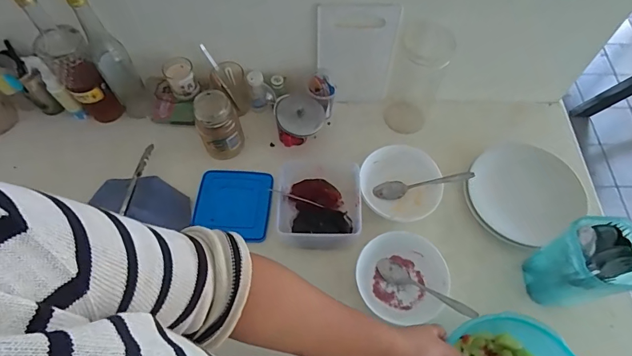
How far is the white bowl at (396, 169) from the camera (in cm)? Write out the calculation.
Edge pixels: (360, 184), (444, 184)
Actual span ≈ 15.1 cm
Span in the image = 444 − 360 = 84 px
Focal length ≈ 390 px
Depth = focal length × actual span ÷ span in the image = 390 × 15.1 ÷ 84 = 70.1 cm
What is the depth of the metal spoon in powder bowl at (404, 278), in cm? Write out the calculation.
Edge pixels: (377, 261), (473, 318)
Actual span ≈ 17.8 cm
Span in the image = √((473 − 377)² + (318 − 261)²) = 112 px
Depth = focal length × actual span ÷ span in the image = 390 × 17.8 ÷ 112 = 62.0 cm
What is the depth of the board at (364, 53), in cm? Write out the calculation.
Edge pixels: (359, 4), (359, 101)
Actual span ≈ 18.0 cm
Span in the image = 101 − 4 = 97 px
Depth = focal length × actual span ÷ span in the image = 390 × 18.0 ÷ 97 = 72.4 cm
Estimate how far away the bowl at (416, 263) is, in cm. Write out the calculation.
Edge pixels: (355, 278), (450, 278)
Actual span ≈ 15.7 cm
Span in the image = 450 − 355 = 95 px
Depth = focal length × actual span ÷ span in the image = 390 × 15.7 ÷ 95 = 64.5 cm
